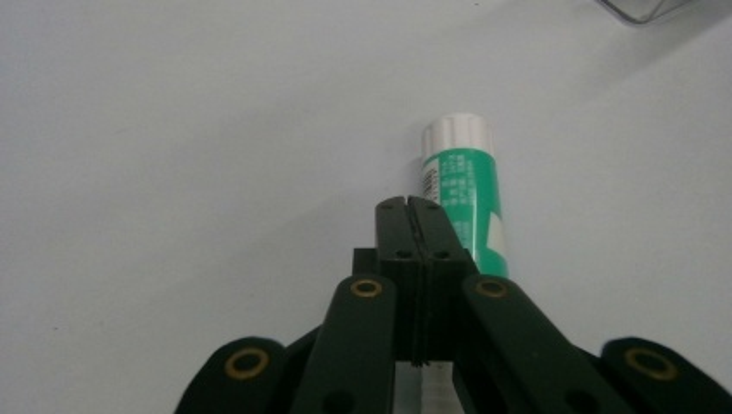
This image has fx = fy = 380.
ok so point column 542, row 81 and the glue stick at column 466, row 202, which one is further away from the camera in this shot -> Point column 542, row 81.
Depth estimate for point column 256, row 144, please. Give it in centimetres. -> Around 14.9 cm.
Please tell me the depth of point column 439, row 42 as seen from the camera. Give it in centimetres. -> Around 17.6 cm.
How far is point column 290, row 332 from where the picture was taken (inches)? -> Around 4.6 in.
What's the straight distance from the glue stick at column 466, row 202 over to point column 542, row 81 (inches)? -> Around 3.9 in.
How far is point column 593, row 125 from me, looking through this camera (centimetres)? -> Around 15.6 cm.
